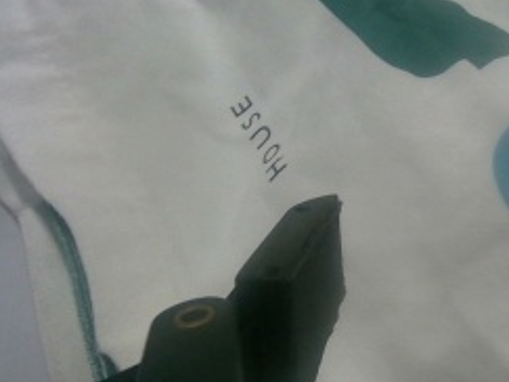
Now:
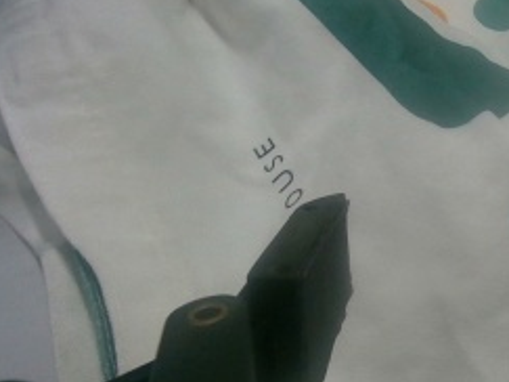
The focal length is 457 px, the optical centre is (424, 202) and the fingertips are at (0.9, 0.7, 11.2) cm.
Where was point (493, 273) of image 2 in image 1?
[470, 220]
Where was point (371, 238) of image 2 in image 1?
[348, 188]
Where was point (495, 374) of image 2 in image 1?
[472, 317]
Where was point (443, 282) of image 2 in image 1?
[419, 229]
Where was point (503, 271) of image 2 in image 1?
[480, 217]
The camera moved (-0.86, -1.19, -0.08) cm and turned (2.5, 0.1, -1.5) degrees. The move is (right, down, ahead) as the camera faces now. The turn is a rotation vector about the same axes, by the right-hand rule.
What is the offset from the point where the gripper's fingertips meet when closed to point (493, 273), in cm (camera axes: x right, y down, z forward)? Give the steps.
Match in image 1: (470, 220)
Lens distortion: small
Without the rotation = (470, 220) rotated by (-2.5, -0.1, 1.5) degrees = (469, 241)
Disparity in y = 241 - 273 = -32 px
Pixels from centre = 241 - 202 = 39 px
Depth = (focal length · move down - pixels from centre · move ahead) / disparity = (457 · (-1.19) - 39 · (-0.08)) / (-32) = (-543.83 - (-3.12)) / (-32) = -540.71 / (-32) = 16.9 cm
Right of the camera = (x - centre x) · depth / focal length = (493 - 424) · 16.9 / 457 = 2.6 cm
Down from the camera = (y - centre y) · depth / focal length = (273 - 202) · 16.9 / 457 = 2.6 cm
From the fingertips = (right, down, depth) - fingertips = (2.6, 2.6, 16.9) - (0.9, 0.7, 11.2) = (1.7, 1.9, 5.7) cm
Would the fingertips close on that exact spot? no
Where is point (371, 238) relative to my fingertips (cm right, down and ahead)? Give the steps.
Match in image 1: (348, 188)
Lens distortion: small
Without the rotation = (348, 188) rotated by (-2.5, -0.1, 1.5) degrees = (347, 206)
Disparity in y = 206 - 238 = -32 px
Pixels from centre = 206 - 202 = 4 px
Depth = (focal length · move down - pixels from centre · move ahead) / disparity = (457 · (-1.19) - 4 · (-0.08)) / (-32) = (-543.83 - (-0.32)) / (-32) = -543.51 / (-32) = 17.0 cm
Right of the camera = (x - centre x) · depth / focal length = (371 - 424) · 17.0 / 457 = -2.0 cm
Down from the camera = (y - centre y) · depth / focal length = (238 - 202) · 17.0 / 457 = 1.3 cm
From the fingertips = (right, down, depth) - fingertips = (-2.0, 1.3, 17.0) - (0.9, 0.7, 11.2) = (-2.9, 0.6, 5.8) cm
Would the fingertips close on that exact spot? no
